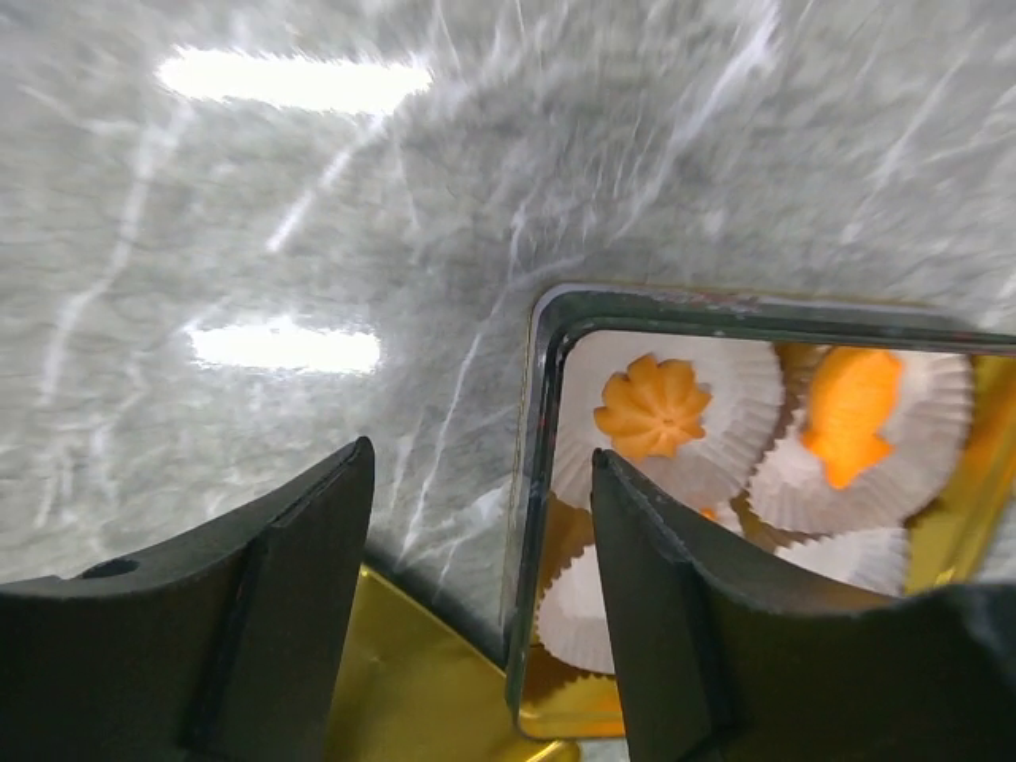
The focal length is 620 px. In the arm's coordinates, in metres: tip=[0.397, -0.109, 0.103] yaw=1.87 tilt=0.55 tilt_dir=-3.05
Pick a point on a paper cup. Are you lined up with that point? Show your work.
Paper cup: pixel (791, 496)
Where the gripper would land: (462, 350)
Offset right in the image ~ 0.128 m
Offset up in the image ~ -0.057 m
Image right, in the arm's axes = (cos(yaw), sin(yaw)) = (cos(1.87), sin(1.87)) = (-0.295, 0.956)
Image up, in the arm's axes = (-sin(yaw), cos(yaw)) = (-0.956, -0.295)
Move = offset right * image right + offset up * image up = 0.128 * (-0.295, 0.956) + (-0.057) * (-0.956, -0.295) = (0.017, 0.139) m
Goal = tip + move = (0.397, -0.109) + (0.017, 0.139) = (0.414, 0.030) m
Length of the move = sqrt(0.017**2 + 0.139**2) = 0.140 m
Lined up (within 0.02 m)? 0.140 >= 0.02, so no
